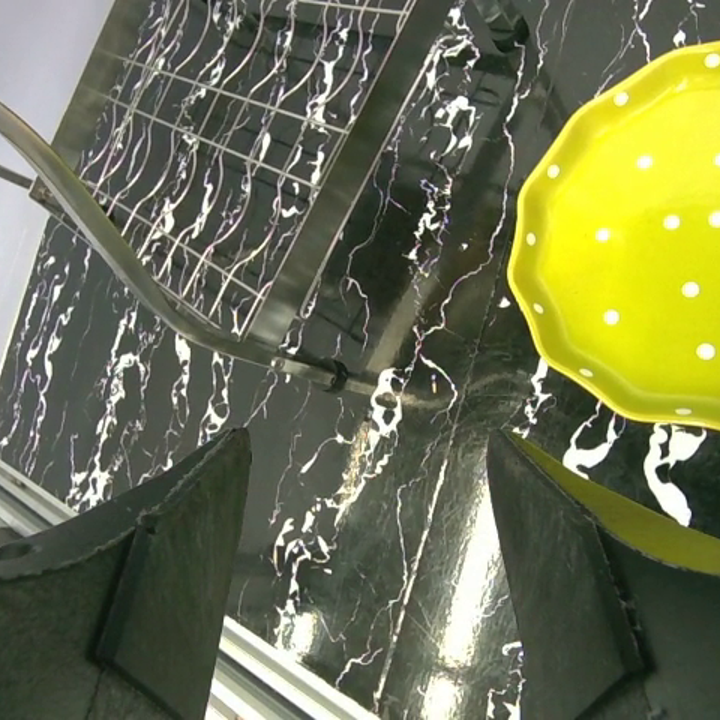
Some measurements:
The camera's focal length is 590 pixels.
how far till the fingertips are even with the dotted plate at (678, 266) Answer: 14.4cm
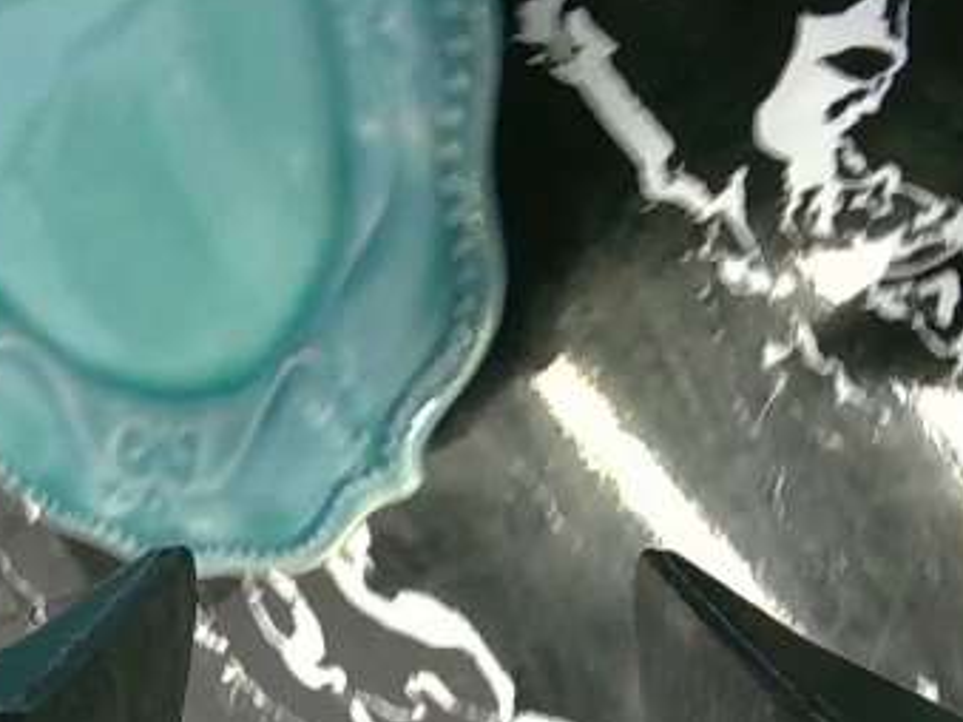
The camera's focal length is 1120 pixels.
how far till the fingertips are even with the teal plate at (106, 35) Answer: 10.2cm
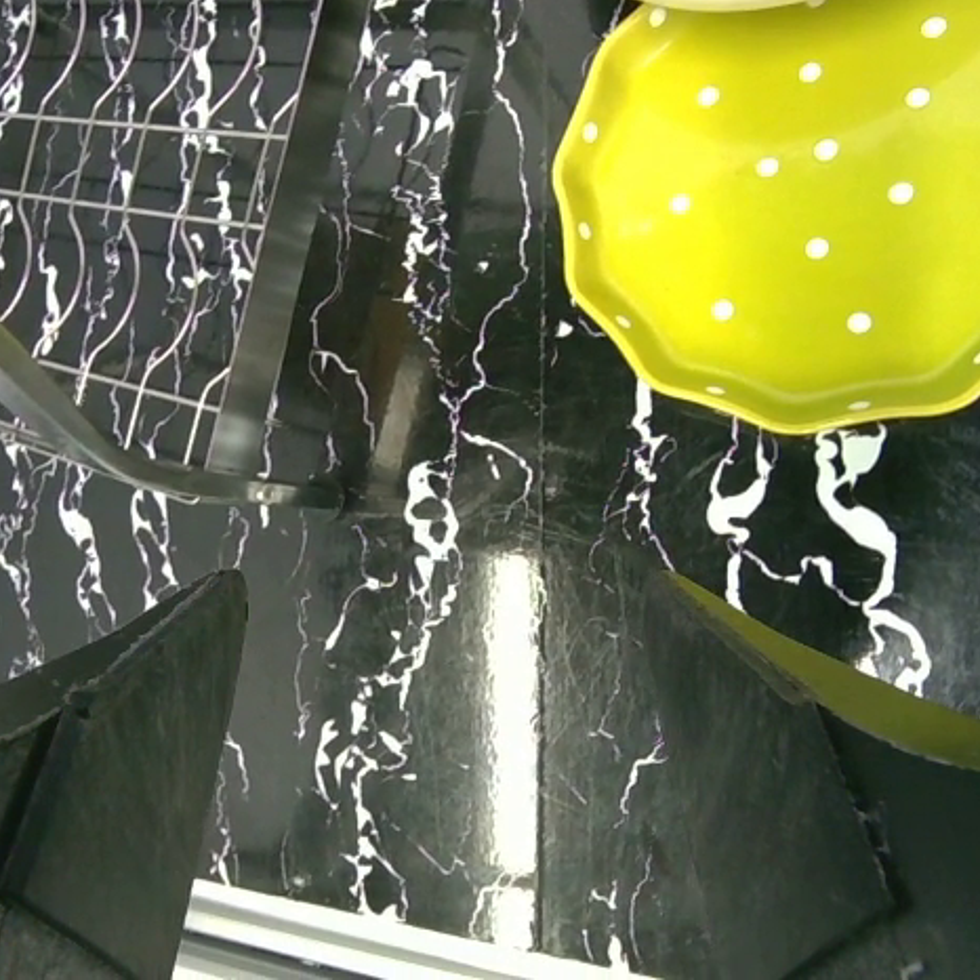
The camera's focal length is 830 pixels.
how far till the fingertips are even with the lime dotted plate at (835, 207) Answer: 18.7cm
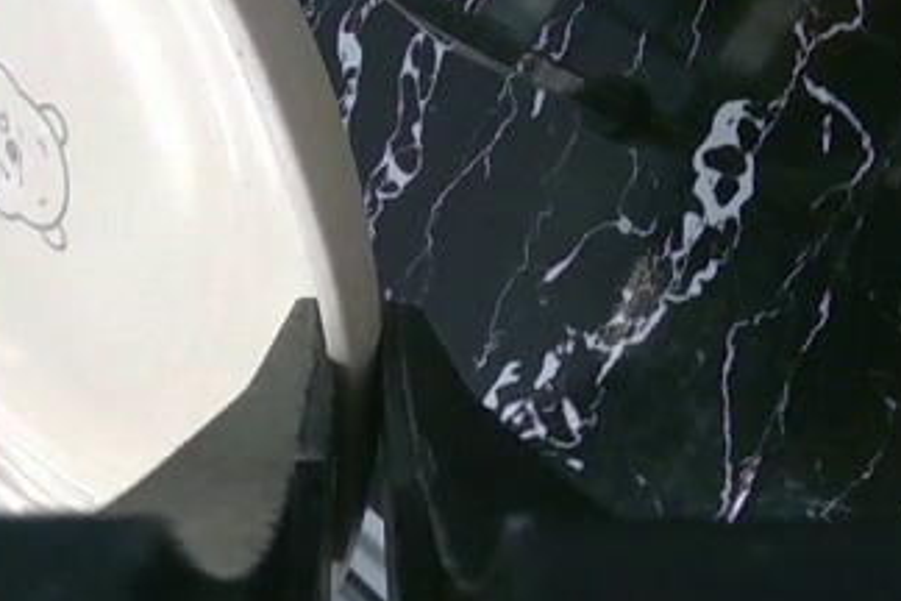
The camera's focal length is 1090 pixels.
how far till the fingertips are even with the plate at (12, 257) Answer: 3.4cm
